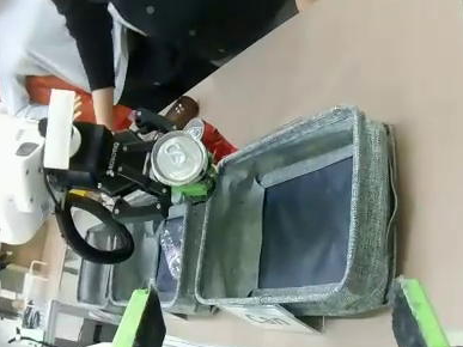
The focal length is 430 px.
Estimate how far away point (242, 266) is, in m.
0.65
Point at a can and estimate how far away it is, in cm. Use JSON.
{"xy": [178, 154], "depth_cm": 46.6}
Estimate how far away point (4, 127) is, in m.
0.44
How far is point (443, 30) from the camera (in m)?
0.49
